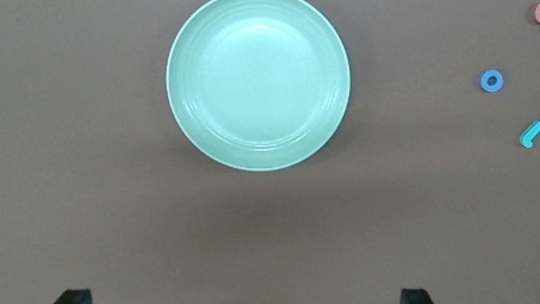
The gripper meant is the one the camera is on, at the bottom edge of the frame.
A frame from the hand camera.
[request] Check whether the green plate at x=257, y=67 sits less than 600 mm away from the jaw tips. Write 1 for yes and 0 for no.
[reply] 1
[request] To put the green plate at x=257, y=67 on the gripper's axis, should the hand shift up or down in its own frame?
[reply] up
